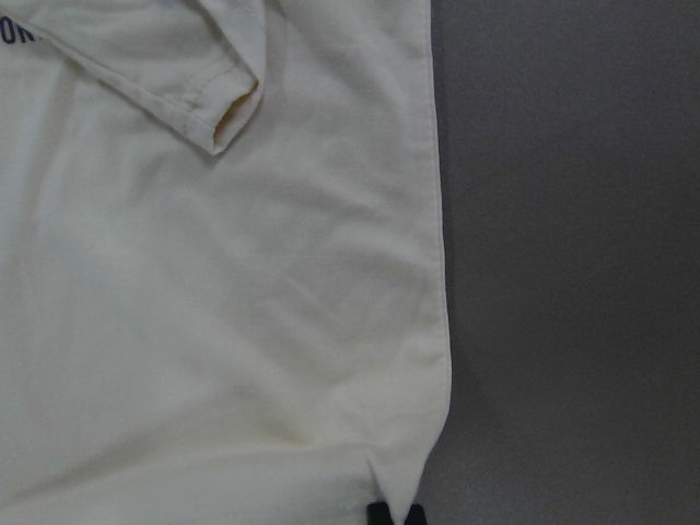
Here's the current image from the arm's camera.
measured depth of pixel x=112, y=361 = 0.209 metres
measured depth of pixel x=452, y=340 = 0.201 metres
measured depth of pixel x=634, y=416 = 0.198 metres
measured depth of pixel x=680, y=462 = 0.198 metres
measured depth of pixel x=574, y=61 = 0.190 metres
